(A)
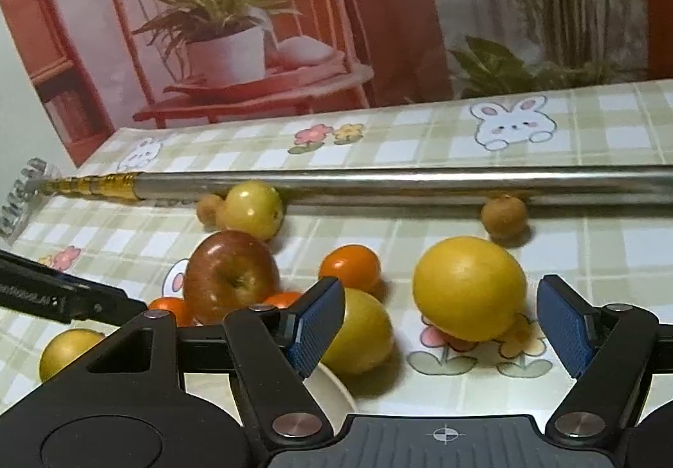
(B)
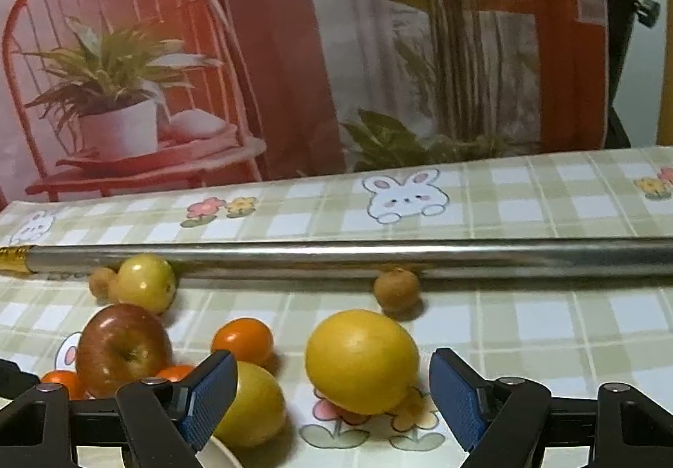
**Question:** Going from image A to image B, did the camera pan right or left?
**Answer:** right

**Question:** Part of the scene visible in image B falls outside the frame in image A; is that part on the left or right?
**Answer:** right

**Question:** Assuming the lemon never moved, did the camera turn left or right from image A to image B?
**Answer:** right

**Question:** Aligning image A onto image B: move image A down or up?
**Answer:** down

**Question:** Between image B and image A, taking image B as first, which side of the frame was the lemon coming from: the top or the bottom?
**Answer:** the bottom

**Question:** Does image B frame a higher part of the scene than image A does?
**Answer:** yes

